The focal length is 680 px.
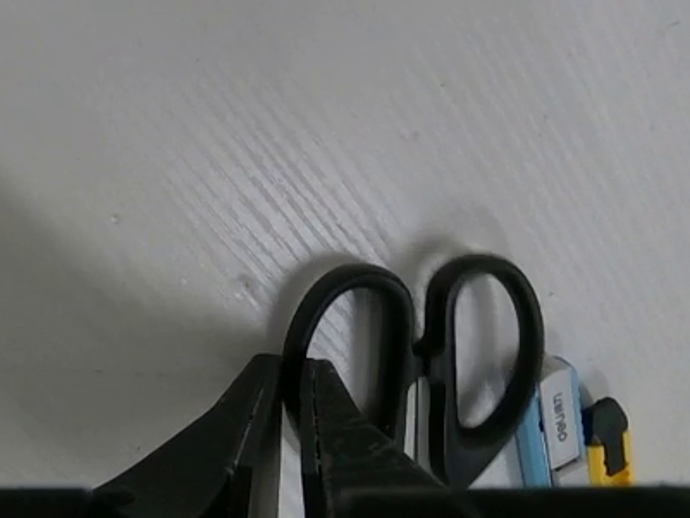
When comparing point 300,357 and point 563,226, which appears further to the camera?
point 563,226

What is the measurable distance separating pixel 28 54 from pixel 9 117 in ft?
0.039

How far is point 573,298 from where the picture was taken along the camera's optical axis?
18.3cm

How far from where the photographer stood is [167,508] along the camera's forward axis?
0.221 ft

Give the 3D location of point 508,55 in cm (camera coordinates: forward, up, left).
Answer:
(16.2, 4.7, -3.8)

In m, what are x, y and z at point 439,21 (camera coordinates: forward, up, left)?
(0.153, 0.052, -0.021)

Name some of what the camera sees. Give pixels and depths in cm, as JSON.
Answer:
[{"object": "black-handled scissors", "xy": [460, 451], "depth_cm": 15.9}]

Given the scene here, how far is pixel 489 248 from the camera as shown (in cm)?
16.8

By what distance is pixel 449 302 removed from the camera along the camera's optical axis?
0.154m

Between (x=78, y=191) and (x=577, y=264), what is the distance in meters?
0.125

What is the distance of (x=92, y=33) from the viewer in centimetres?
12.4

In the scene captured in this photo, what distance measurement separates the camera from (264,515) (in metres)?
0.104

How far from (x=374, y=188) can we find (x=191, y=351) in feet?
0.177

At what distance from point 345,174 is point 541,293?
0.065m

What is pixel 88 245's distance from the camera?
0.129m

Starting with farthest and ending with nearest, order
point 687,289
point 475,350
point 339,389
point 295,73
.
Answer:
point 687,289 > point 475,350 > point 295,73 > point 339,389

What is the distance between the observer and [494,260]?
0.523 ft

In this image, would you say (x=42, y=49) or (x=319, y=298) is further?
(x=319, y=298)
